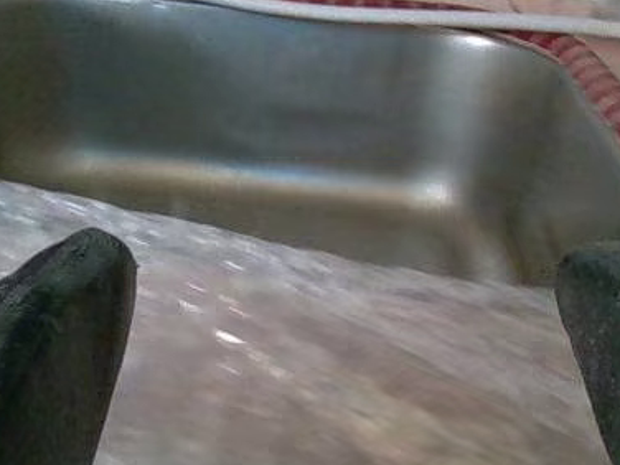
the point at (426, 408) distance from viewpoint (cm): 12.0
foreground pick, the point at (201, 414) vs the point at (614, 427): point at (614, 427)
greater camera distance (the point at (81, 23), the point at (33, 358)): point at (81, 23)
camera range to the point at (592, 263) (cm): 9.5
